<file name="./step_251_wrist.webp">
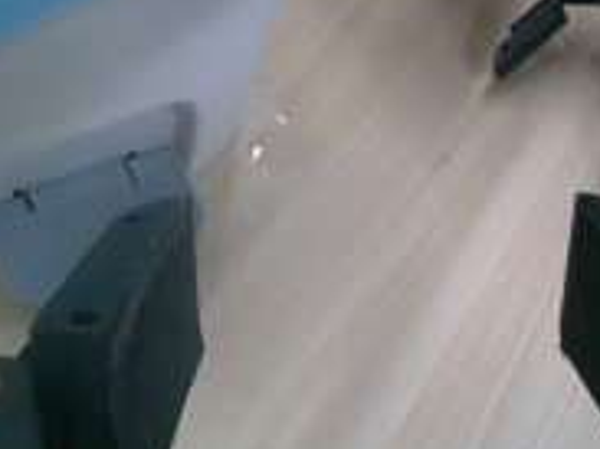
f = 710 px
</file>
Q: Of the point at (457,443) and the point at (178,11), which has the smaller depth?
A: the point at (178,11)
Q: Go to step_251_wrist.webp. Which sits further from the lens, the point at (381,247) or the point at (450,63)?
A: the point at (450,63)
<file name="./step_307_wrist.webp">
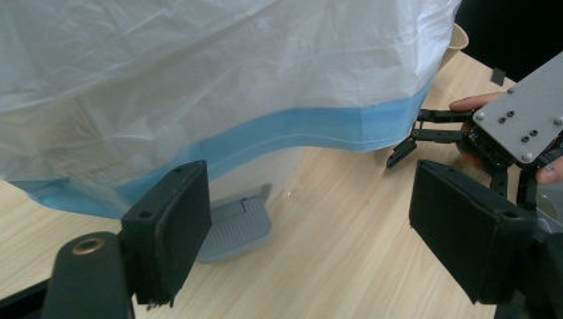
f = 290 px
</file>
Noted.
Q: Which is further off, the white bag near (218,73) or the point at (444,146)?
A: the point at (444,146)
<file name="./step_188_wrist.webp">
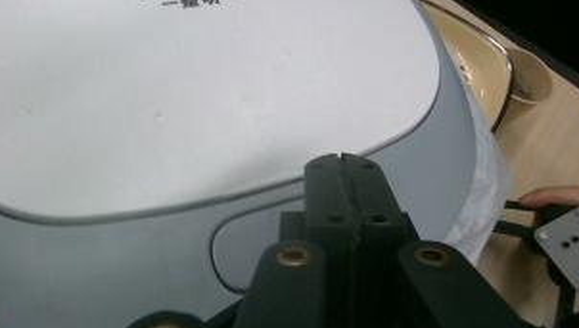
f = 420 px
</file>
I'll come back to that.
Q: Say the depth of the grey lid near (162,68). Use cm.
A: 13.3 cm
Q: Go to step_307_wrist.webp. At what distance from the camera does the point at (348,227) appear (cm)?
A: 28.5 cm
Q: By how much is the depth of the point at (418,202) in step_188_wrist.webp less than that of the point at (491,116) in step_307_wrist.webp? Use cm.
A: 11.1 cm
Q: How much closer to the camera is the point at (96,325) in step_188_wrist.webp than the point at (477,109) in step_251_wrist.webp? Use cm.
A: 21.9 cm
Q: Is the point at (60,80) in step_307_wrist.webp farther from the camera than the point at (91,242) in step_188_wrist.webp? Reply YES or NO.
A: NO
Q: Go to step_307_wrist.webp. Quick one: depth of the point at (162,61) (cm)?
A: 7.4 cm
